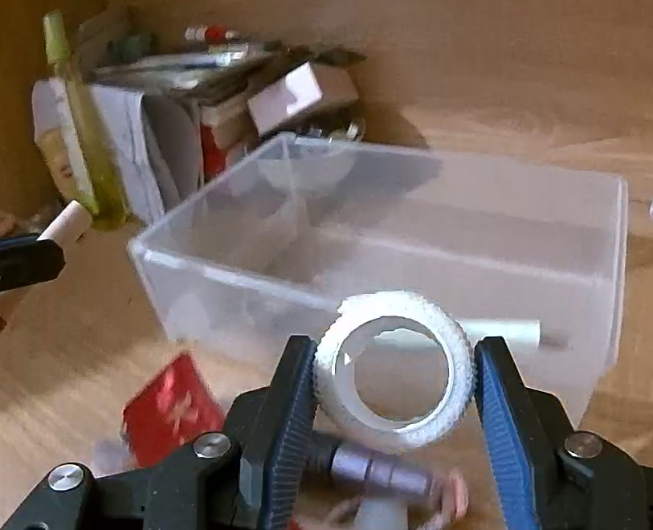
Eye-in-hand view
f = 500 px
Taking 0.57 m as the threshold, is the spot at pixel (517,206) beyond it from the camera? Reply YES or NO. NO.
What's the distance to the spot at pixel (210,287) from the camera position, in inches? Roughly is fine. Approx. 10 in.
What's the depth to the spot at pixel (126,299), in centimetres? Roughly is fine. Approx. 37 cm.
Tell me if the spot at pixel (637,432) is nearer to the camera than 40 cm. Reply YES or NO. YES.
